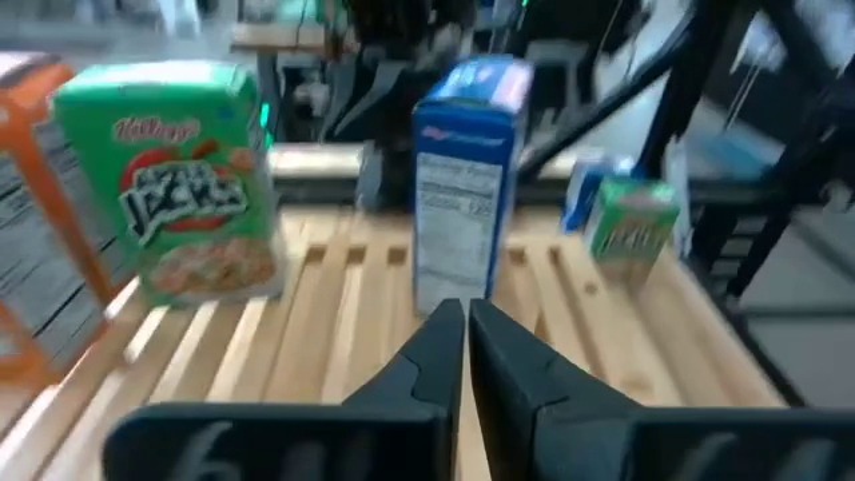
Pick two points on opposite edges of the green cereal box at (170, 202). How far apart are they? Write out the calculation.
Real span ≈ 12.5 cm
Endpoints: (151, 64), (184, 302)
Apparent span = sqrt((184 - 151)^2 + (302 - 64)^2) = 240 px
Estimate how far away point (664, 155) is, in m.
0.589
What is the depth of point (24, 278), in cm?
18.3
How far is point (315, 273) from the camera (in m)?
0.274
